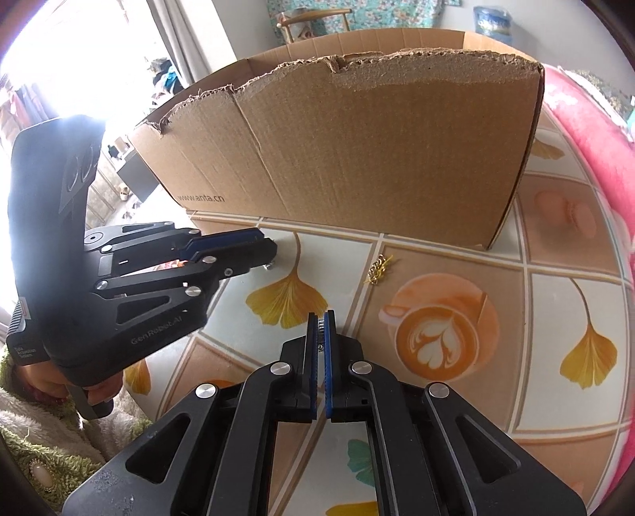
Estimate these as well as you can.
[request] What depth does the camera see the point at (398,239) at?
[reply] Around 5.8 inches
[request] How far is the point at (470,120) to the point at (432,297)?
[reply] Around 3.5 inches
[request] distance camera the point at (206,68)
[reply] Around 43.6 inches
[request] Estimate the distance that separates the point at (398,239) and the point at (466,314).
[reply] Around 2.4 inches
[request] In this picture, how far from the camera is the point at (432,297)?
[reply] Around 4.8 inches
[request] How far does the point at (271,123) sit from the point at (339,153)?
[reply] Around 1.5 inches
